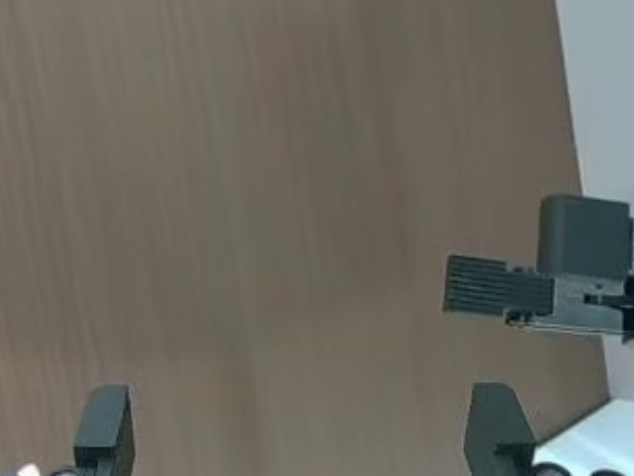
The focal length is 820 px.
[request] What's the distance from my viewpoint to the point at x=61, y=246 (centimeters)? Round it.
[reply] 44
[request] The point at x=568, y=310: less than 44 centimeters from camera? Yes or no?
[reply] yes
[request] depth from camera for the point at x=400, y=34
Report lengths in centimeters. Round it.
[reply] 65
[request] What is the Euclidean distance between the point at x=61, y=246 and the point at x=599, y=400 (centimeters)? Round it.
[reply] 63
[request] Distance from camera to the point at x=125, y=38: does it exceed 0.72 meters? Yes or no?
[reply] no
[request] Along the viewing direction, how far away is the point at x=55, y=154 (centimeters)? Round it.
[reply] 45
